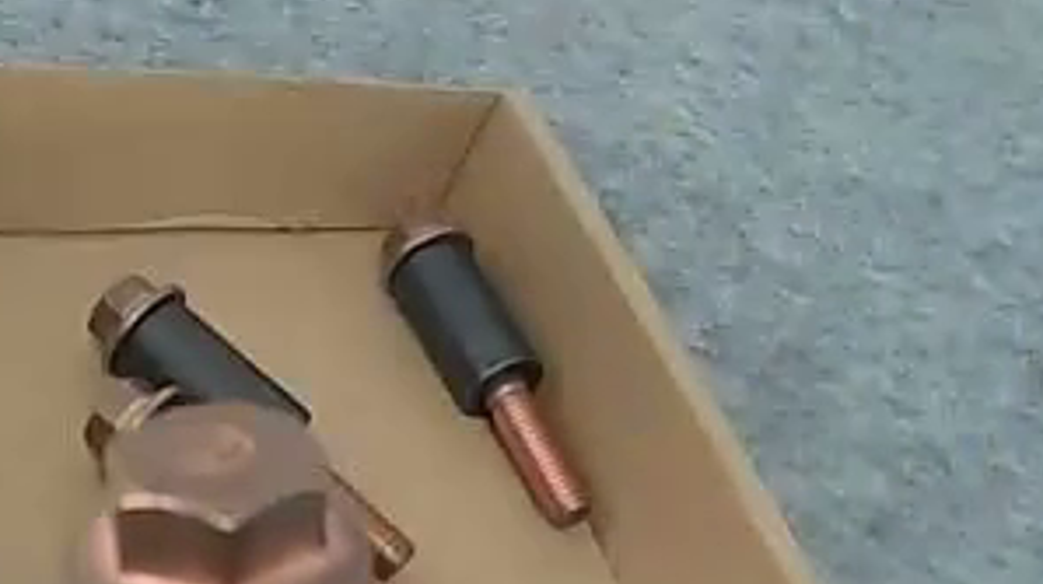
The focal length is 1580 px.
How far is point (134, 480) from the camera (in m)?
0.109
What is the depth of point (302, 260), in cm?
42.8
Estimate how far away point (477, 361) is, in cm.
39.6
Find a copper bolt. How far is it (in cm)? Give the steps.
Location: (512, 410)
Edge pixels: (500, 387), (571, 524)
Size in the image = √((571 − 500)² + (524 − 387)²) = 154 px
True size ≈ 3.9 cm
Depth = focal length × true size ÷ size in the image = 1580 × 3.9 ÷ 154 = 40.0 cm
